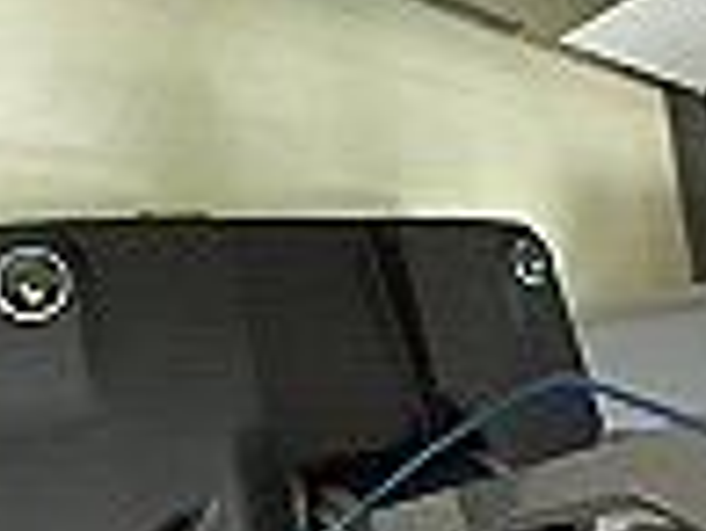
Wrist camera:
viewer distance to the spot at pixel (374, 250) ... 71.6 centimeters
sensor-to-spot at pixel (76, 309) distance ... 48.9 centimeters
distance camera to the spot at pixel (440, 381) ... 65.6 centimeters
